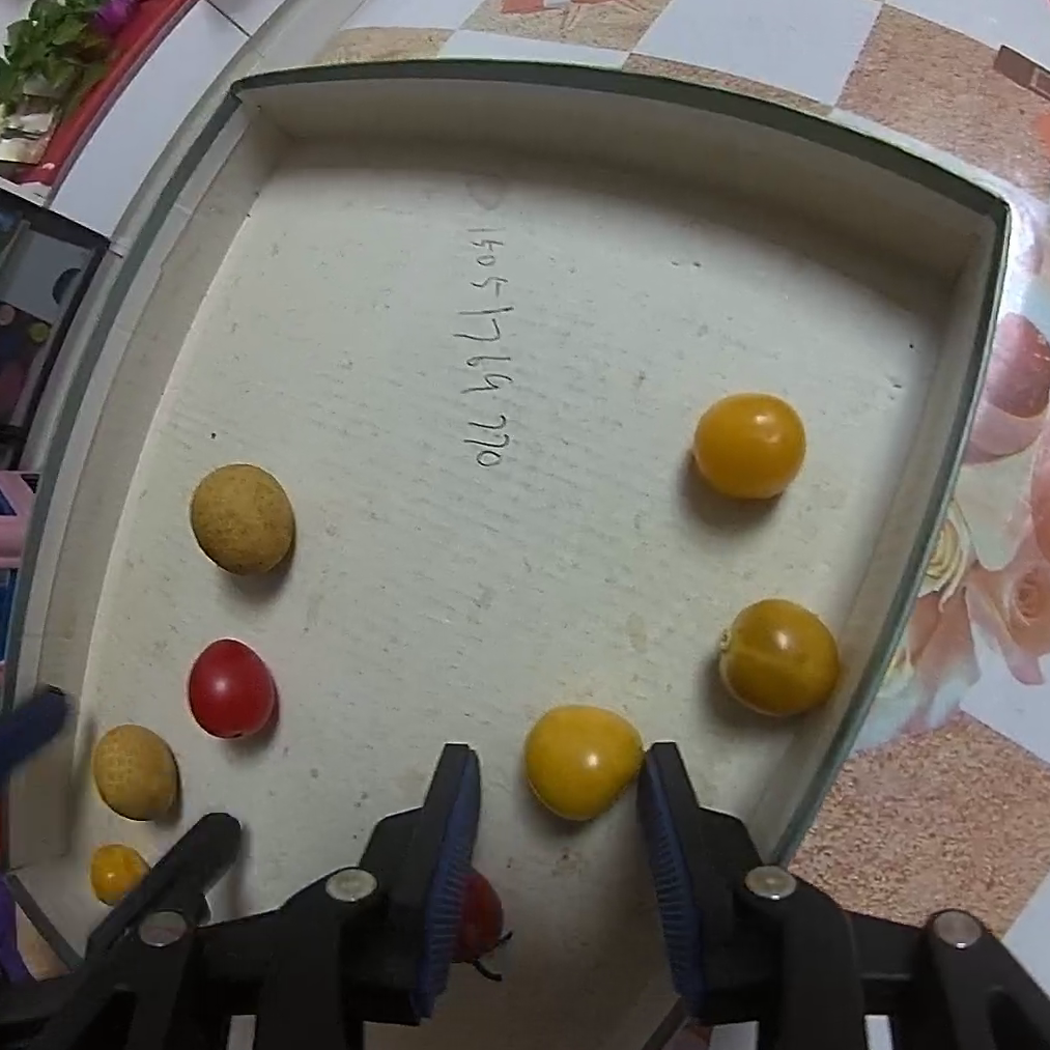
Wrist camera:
Operator: After a quarter turn clockwise, is the yellow cherry tomato at pixel 580,749 above or below the red tomato at pixel 229,684?
A) below
B) above
Robot: A
Operator: Would a gripper moving from the red tomato at pixel 229,684 to the yellow cherry tomato at pixel 580,749 need to go leftward in the frame?
A) yes
B) no
Robot: B
